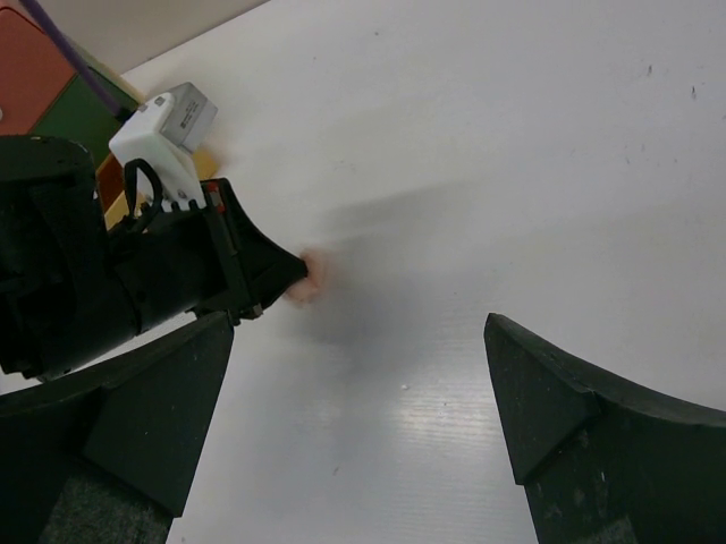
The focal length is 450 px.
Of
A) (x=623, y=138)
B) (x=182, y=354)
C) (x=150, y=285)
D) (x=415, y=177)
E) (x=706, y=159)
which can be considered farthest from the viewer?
(x=415, y=177)

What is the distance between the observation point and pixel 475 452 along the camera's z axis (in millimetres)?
294

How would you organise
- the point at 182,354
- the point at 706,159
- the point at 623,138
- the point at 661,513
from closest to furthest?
the point at 661,513, the point at 182,354, the point at 706,159, the point at 623,138

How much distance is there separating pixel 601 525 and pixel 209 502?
15.06 inches

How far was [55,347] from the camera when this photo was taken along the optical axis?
21.3 centimetres

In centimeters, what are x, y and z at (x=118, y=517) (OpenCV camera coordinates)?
(-5.1, 5.0, 8.8)

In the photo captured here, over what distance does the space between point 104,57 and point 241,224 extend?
0.649 meters

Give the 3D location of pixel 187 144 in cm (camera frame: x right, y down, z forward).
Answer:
(-11.0, -7.4, 26.1)

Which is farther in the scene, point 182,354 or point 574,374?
point 182,354

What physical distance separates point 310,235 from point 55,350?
24.5 centimetres

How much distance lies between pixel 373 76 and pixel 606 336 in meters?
0.342

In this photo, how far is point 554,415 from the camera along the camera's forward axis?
9.0cm

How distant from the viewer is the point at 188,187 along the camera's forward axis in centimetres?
26.4

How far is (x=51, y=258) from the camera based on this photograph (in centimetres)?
20.2

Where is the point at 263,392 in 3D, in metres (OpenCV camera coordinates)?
(-0.096, 0.108, 0.388)

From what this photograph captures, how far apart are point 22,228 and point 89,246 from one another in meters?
0.029

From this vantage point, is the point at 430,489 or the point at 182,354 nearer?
the point at 182,354

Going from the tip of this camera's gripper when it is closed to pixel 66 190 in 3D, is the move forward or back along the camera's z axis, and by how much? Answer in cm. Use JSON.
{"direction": "forward", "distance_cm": 4.6}

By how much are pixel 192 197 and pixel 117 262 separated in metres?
0.058

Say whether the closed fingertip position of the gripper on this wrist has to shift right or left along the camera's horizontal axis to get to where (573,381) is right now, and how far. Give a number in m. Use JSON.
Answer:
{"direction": "right", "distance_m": 0.045}

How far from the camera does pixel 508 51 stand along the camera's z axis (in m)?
0.399

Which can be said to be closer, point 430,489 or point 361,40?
point 430,489

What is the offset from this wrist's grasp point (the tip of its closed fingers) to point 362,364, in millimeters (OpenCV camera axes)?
(-3, 57, 206)

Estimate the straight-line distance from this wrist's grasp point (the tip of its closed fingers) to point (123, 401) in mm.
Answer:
75

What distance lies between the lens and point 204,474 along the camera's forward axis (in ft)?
1.271

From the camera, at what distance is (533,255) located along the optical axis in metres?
0.323

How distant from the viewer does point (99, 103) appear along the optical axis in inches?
18.71
